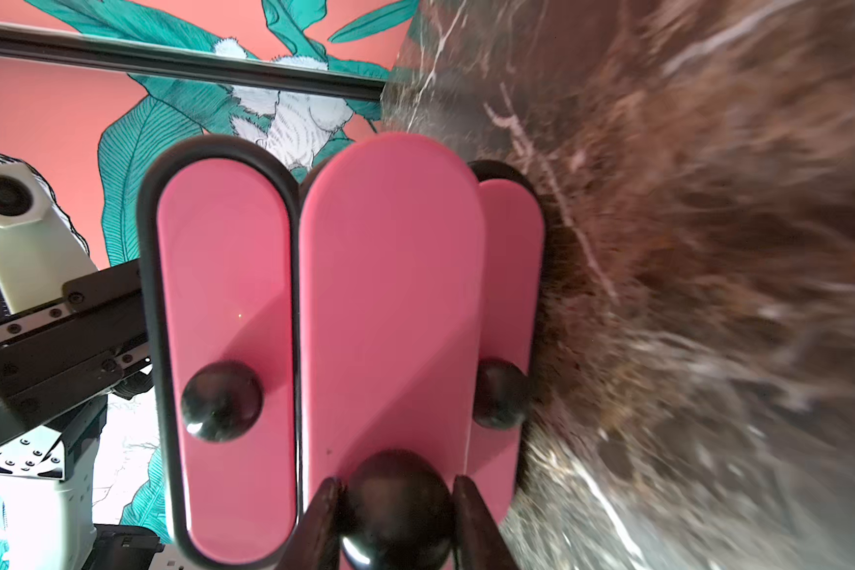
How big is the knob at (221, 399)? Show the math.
Real size ≈ 2.9 cm
Opposite edges: (210, 364), (233, 438)
Apparent size = sqrt((233 - 210)^2 + (438 - 364)^2) = 77 px
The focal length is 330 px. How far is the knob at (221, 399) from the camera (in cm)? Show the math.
Distance = focal length * real size / apparent size = 330 * 2.9 / 77 = 12.4 cm
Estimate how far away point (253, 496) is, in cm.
15.4
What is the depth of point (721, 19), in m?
0.095
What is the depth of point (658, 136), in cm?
11.2
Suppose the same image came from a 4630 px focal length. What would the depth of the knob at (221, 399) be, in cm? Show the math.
Distance = focal length * real size / apparent size = 4630 * 2.9 / 77 = 174.4 cm
